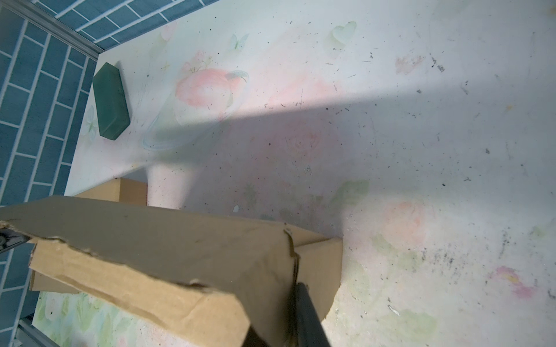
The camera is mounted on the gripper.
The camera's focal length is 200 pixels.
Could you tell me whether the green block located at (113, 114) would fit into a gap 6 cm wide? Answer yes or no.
No.
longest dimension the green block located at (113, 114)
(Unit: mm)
About 200 mm.
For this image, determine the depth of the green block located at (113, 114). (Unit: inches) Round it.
About 18 in.
